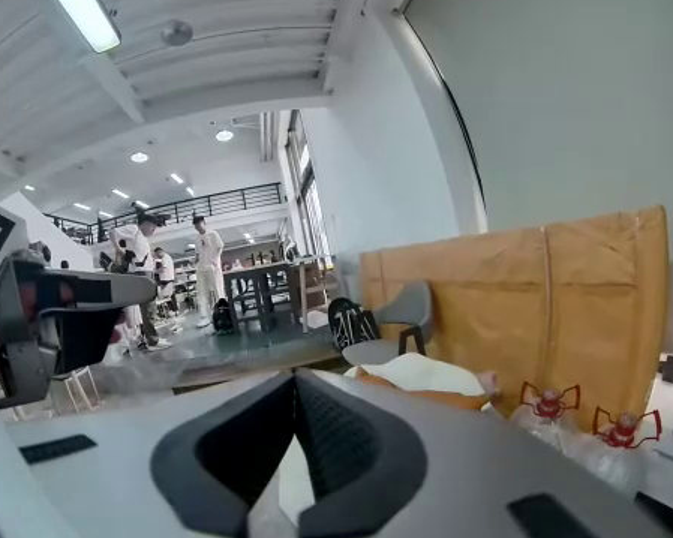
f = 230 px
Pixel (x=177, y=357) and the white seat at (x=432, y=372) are 228 centimeters apart.
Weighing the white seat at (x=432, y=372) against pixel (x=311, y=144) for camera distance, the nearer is the white seat at (x=432, y=372).
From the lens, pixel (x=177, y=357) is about 186 centimeters away.
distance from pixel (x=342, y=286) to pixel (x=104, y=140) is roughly 291 centimeters
